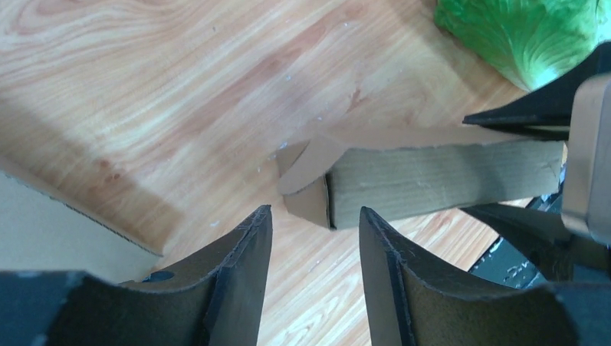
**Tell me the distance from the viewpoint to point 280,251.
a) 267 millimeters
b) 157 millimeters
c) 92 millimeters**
a

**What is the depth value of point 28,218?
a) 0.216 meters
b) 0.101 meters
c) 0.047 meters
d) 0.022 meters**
a

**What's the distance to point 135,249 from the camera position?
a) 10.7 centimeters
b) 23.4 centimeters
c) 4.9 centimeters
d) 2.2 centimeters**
b

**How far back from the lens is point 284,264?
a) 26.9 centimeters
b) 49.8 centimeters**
a

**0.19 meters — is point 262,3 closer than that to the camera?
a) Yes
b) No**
b

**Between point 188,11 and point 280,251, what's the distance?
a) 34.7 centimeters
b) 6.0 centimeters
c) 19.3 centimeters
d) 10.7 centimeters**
c

